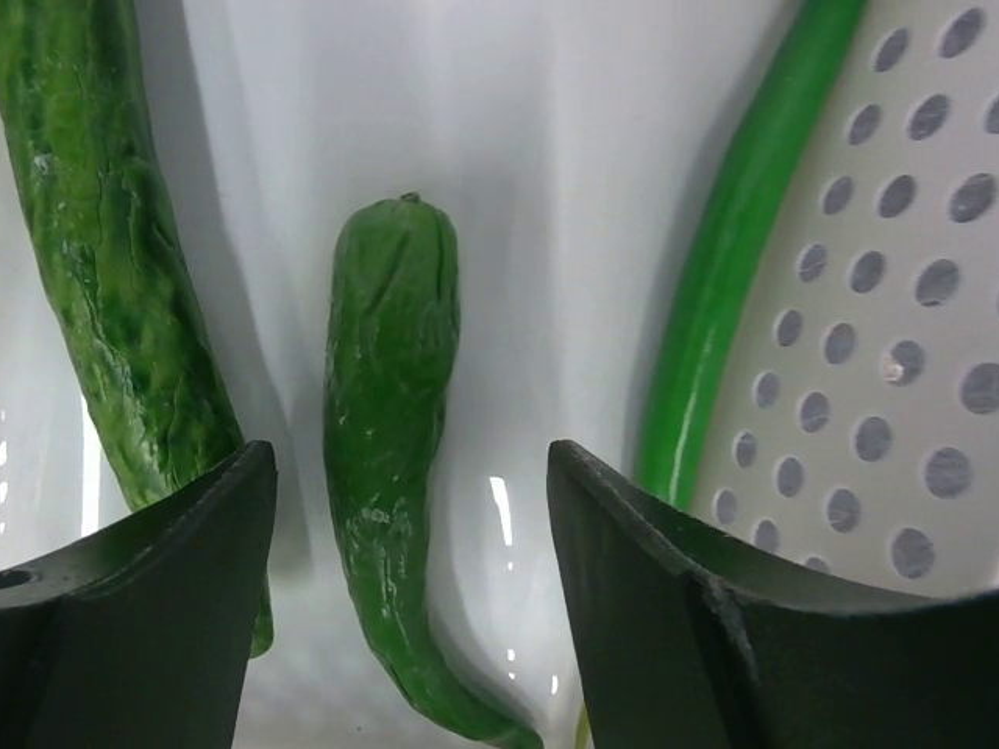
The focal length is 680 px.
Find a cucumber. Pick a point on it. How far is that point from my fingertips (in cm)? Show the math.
Where the fingertips would meet: pixel (410, 452), depth ≈ 15.0 cm
Cucumber: pixel (60, 46), depth ≈ 11.9 cm
Ahead = object depth - fingertip depth = 11.9 - 15.0 = -3.1 cm
Right of the fingertips ≈ -6.2 cm
Down from the fingertips ≈ -7.6 cm
Distance = √(ahead² + right² + down²) = √((-3.1)² + (-6.2)² + (-7.6)²) = 10.3 cm
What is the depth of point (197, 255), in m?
0.155
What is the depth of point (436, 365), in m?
0.146
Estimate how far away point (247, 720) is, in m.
0.188
